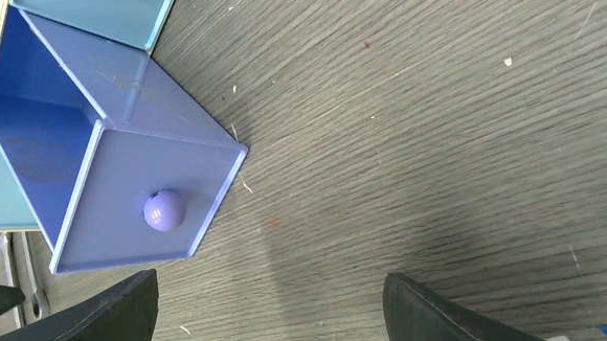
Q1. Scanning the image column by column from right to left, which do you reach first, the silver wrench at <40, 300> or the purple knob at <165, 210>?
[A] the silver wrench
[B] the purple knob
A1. B

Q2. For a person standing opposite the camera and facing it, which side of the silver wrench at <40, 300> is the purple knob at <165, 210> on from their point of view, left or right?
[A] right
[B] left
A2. B

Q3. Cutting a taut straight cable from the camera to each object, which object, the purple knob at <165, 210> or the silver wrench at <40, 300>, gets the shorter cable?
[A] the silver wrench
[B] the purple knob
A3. B

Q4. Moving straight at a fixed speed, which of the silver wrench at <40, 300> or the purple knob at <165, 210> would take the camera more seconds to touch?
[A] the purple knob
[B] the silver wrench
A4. B

